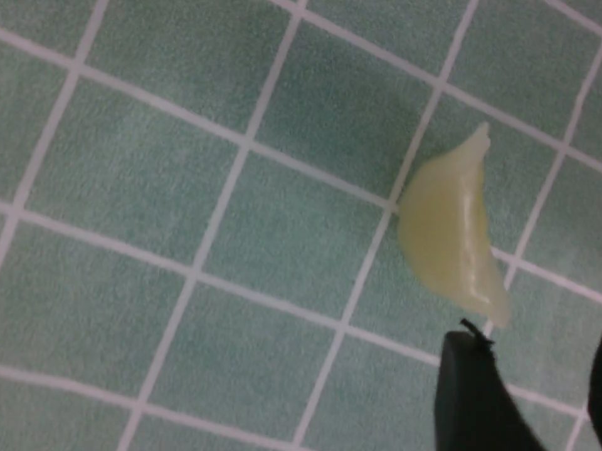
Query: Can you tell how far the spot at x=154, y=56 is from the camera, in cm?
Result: ~15.5cm
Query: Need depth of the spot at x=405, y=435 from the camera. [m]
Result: ~0.180m
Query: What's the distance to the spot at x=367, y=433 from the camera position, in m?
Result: ~0.178m
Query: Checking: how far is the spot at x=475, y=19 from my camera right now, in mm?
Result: ~175mm
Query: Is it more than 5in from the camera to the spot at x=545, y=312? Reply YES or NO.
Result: YES
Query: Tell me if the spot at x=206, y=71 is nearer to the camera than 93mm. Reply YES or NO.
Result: NO
